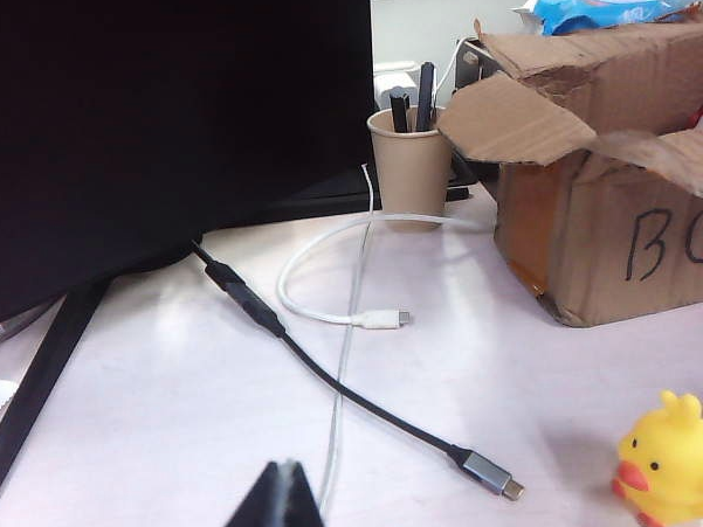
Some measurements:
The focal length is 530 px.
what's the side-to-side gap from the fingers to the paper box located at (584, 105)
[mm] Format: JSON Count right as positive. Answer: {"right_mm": 175}
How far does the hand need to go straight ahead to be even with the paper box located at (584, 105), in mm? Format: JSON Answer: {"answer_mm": 311}
